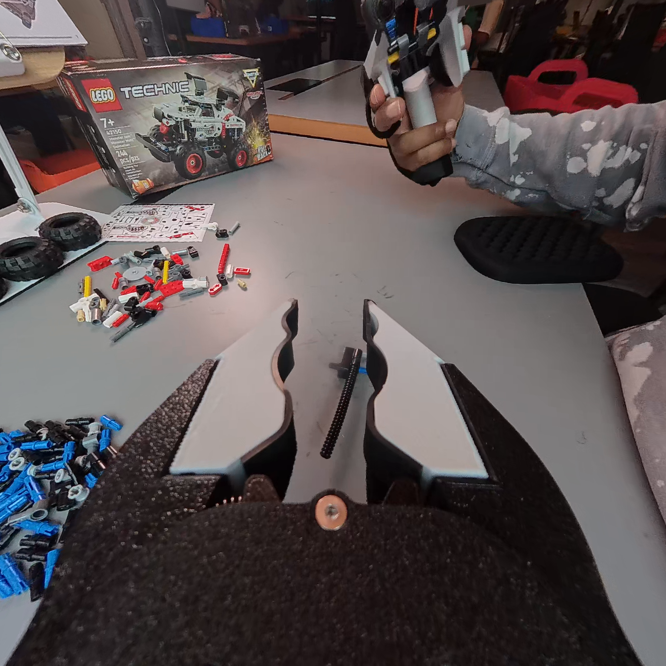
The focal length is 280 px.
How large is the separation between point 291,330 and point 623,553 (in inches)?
8.89

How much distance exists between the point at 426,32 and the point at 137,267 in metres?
0.345

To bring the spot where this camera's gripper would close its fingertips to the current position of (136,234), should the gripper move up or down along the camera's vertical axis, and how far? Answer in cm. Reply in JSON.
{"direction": "up", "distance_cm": 11.1}

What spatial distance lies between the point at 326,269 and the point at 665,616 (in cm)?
33.7

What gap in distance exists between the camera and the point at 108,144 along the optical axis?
368 millimetres

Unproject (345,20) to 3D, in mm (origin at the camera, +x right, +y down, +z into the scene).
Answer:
(126, -3120, 2788)

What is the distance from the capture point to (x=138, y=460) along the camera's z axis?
64 mm

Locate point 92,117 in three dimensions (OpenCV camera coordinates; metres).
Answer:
(-0.297, -0.266, 0.345)

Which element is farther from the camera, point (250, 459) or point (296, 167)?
point (296, 167)

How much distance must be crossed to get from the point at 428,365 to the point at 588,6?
628.8 cm

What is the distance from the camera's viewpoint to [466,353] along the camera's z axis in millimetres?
251

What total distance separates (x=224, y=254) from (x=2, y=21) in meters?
0.266

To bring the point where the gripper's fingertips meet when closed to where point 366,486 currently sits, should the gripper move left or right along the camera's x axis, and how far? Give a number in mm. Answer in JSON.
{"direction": "right", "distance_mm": 21}

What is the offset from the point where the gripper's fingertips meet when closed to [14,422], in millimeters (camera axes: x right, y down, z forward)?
(-226, 78, 45)

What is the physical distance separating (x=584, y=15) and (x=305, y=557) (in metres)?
6.257

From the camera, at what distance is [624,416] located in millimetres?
215

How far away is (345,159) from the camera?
56.3 cm

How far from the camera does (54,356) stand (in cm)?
23.6

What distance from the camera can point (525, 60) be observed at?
2253 millimetres

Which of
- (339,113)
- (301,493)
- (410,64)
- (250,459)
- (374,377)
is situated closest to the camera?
(250,459)

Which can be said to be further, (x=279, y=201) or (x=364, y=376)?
(x=279, y=201)

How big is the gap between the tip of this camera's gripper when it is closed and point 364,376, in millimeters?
99

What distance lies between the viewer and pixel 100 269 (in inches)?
12.33

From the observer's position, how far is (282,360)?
0.100 meters

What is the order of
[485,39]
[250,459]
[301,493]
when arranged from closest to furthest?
1. [250,459]
2. [301,493]
3. [485,39]

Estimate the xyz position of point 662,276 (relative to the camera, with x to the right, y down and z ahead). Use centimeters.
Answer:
(178.0, -30.5, 151.0)

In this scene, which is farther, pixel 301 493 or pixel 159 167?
pixel 159 167
